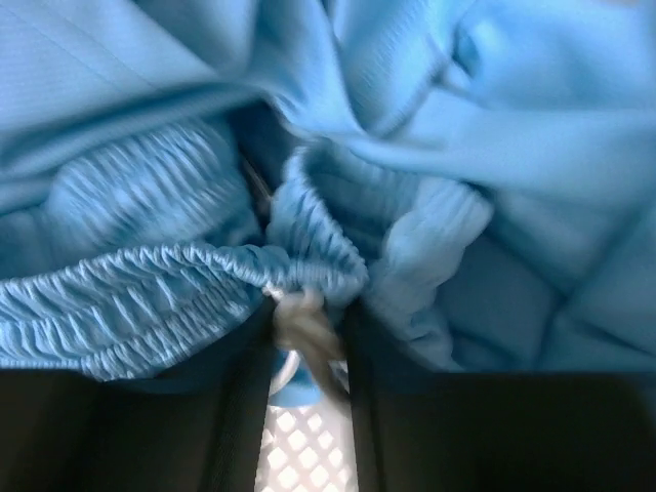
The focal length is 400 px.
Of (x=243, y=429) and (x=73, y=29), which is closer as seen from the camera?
(x=243, y=429)

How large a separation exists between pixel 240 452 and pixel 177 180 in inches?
3.50

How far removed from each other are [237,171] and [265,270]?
0.151ft

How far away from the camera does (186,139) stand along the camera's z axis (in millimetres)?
133

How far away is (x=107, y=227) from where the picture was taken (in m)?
0.132

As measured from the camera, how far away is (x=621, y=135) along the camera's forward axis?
0.116 meters

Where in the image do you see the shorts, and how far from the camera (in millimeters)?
(470, 154), 126 millimeters

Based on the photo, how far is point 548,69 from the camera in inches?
4.79

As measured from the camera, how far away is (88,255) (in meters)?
0.134

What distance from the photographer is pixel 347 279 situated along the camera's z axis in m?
0.122

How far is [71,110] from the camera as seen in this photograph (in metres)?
0.117

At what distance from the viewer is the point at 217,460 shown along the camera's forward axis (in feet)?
0.209

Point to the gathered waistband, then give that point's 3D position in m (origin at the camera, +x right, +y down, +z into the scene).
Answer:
[154,297], at (-0.055, 0.015, 0.127)

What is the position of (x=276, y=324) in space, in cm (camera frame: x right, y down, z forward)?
(-1.5, 2.1, 11.8)

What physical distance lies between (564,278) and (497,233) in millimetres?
29

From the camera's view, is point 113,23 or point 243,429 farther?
point 113,23

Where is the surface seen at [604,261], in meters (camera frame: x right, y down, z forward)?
(0.095, 0.003, 0.137)

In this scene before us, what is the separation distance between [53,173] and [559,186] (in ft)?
0.540
